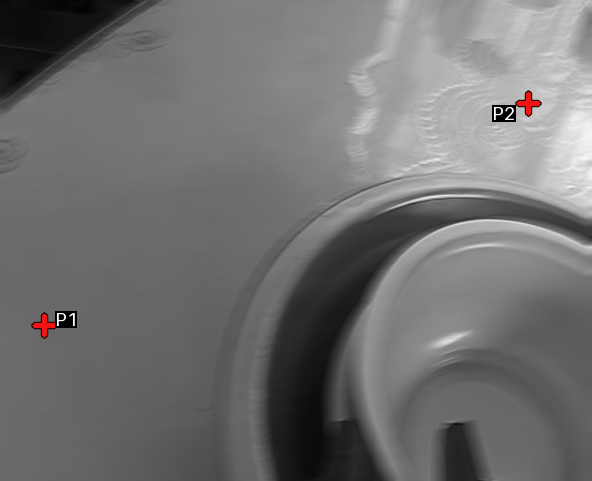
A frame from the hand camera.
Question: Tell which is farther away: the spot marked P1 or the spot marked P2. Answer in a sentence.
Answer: Between the spot marked P1 and the spot marked P2, the one lying at greater depth is the spot marked P2.

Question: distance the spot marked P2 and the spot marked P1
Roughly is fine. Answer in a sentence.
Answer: A string stretched from the spot marked P2 to the spot marked P1 would measure 0.30 m.

